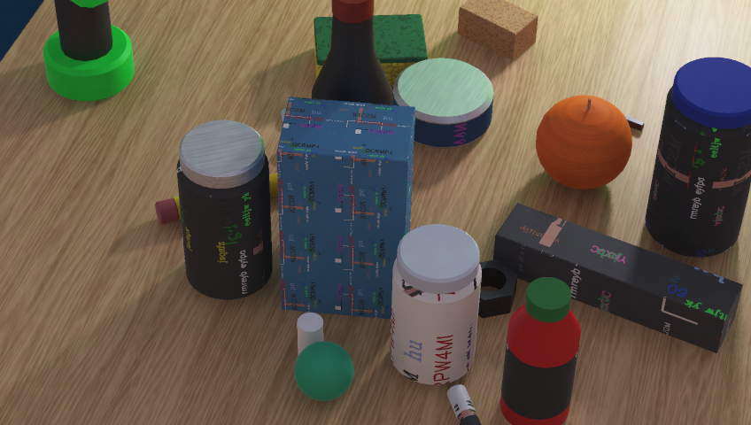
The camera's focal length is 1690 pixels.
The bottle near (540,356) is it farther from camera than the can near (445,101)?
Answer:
no
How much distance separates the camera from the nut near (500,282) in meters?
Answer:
The depth is 1.29 m.
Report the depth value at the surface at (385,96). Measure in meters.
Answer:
The surface at (385,96) sits about 1.24 m away.
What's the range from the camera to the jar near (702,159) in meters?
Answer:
It's roughly 1.25 m from the lens.
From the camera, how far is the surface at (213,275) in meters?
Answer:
1.26 m, roughly.
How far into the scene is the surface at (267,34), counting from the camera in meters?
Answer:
1.52 m from the camera.
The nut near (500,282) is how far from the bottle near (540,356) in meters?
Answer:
roughly 0.16 m
